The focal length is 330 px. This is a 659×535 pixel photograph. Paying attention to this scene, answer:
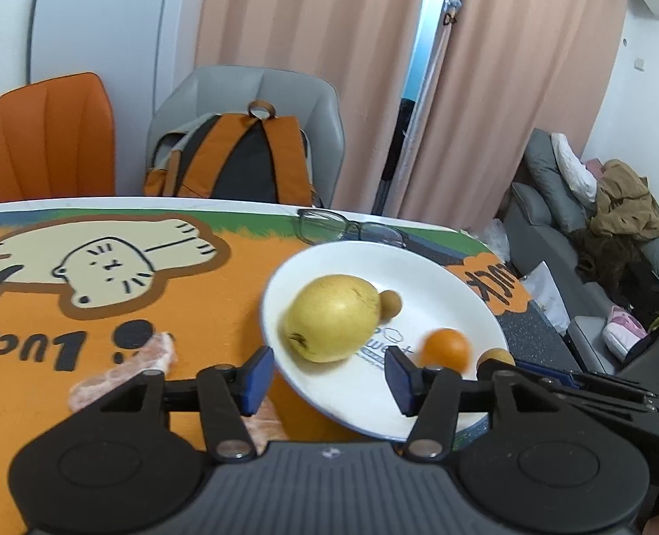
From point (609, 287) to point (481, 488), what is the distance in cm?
175.8

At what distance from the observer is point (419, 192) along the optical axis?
1676mm

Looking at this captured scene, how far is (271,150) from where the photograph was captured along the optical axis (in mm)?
625

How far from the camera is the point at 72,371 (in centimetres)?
18.1

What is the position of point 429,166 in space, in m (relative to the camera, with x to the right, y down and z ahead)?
(0.513, -0.523, 1.580)

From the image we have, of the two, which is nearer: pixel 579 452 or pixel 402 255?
pixel 579 452

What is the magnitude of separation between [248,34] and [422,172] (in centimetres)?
107.6

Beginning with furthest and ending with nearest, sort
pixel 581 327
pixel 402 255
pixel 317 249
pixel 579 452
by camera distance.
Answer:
pixel 581 327, pixel 402 255, pixel 317 249, pixel 579 452

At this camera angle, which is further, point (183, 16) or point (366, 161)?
point (366, 161)

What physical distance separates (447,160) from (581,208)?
0.930 meters

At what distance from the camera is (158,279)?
0.281m

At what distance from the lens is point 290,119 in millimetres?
649

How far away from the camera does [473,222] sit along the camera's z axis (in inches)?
75.12

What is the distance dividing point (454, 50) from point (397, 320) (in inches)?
58.65

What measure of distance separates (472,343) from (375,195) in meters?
1.482

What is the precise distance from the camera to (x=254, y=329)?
261 millimetres

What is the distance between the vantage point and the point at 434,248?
43.2 centimetres

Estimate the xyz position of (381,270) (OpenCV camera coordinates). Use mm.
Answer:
(50, 2, 318)

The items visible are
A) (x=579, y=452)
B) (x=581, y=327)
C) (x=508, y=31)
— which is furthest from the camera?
(x=508, y=31)

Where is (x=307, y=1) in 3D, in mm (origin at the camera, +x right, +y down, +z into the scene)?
(-92, -1106, 1022)

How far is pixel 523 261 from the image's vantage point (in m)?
1.646

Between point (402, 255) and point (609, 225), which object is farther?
point (609, 225)

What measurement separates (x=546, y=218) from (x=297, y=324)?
1.950m
